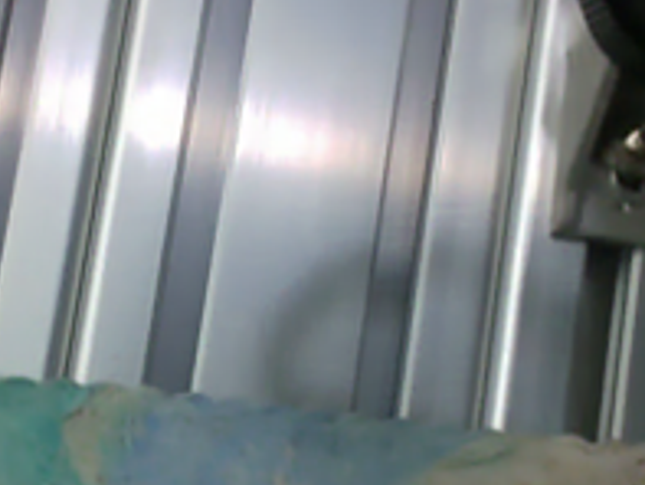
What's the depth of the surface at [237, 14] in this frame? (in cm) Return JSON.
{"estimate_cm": 28.8}
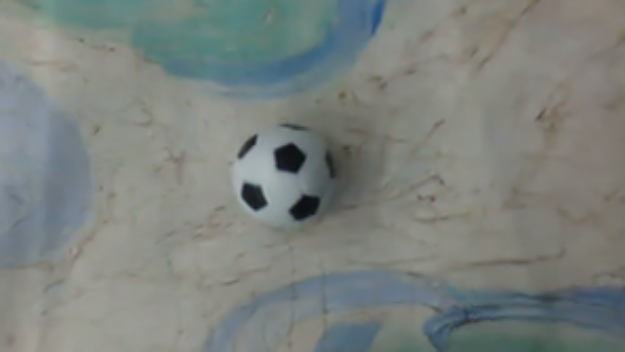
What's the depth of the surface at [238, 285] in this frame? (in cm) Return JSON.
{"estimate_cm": 34.1}
